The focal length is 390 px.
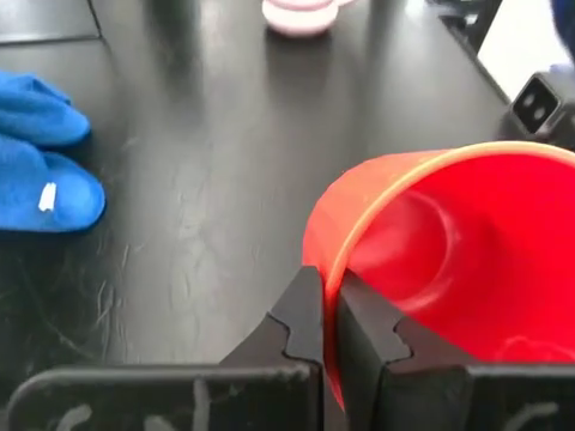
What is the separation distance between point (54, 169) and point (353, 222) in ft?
0.982

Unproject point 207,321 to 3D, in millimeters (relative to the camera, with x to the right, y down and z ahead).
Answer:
(-52, 69, 250)

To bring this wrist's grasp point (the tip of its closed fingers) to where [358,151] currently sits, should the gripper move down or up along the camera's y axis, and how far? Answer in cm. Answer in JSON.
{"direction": "up", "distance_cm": 7.7}

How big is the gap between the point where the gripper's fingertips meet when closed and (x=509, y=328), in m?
0.077

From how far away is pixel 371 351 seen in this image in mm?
64

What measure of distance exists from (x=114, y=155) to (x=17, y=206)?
0.085 meters

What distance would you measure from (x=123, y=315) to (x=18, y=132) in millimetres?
183

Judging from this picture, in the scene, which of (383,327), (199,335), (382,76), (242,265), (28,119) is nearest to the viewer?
(383,327)

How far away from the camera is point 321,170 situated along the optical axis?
33.0cm

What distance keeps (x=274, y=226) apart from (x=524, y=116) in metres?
0.258

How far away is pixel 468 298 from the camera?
0.156m

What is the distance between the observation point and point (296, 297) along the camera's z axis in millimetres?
83

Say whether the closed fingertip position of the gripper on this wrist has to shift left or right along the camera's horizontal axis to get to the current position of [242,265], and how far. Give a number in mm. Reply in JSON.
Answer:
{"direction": "left", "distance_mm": 43}

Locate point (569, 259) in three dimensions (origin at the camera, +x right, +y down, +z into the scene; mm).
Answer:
(90, 14, 121)

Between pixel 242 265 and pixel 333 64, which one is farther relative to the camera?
pixel 333 64

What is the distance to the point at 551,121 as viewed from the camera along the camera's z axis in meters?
0.330

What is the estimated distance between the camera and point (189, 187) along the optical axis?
315 mm

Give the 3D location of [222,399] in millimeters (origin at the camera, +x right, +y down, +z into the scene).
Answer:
(-6, 17, 36)

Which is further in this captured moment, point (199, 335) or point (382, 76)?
point (382, 76)

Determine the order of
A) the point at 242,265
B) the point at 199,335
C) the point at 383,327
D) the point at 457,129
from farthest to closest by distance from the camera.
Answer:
the point at 457,129
the point at 242,265
the point at 199,335
the point at 383,327

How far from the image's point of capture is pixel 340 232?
0.097 metres

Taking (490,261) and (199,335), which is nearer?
(490,261)

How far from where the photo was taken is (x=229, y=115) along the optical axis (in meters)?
0.368

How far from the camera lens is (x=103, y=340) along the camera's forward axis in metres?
0.241

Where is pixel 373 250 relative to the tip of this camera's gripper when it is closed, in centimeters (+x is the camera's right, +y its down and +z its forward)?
(2.5, -0.5, 5.4)

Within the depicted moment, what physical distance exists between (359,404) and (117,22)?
1.698 feet

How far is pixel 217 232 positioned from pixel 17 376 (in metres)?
0.150
